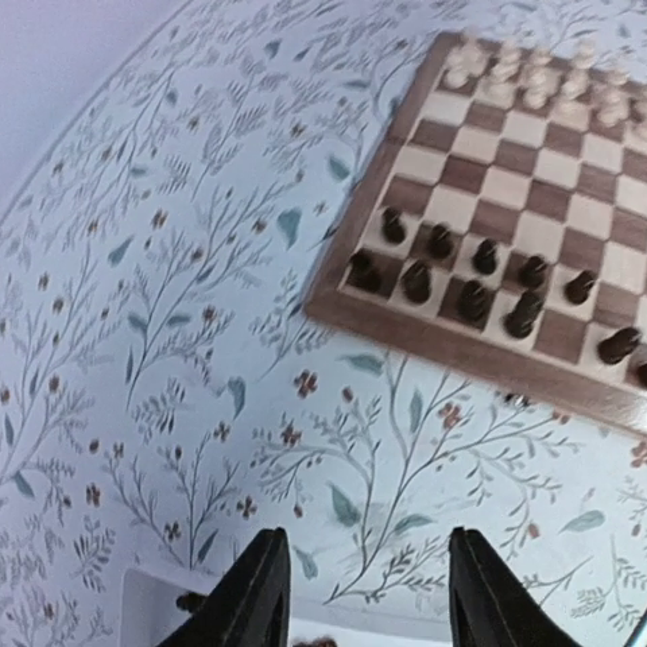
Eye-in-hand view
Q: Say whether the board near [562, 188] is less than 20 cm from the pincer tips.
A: no
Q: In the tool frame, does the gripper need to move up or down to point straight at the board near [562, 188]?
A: It's up in the gripper's frame.
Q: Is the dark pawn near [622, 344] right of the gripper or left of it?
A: Right, as far as I can tell.
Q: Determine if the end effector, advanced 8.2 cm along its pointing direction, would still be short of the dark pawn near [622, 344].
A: yes
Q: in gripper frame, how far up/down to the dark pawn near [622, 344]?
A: You'd move 2.3 cm down.
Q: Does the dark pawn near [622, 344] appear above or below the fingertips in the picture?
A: In the picture, the dark pawn near [622, 344] is above the fingertips.
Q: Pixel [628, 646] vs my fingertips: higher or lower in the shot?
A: Pixel [628, 646] is lower in the shot.
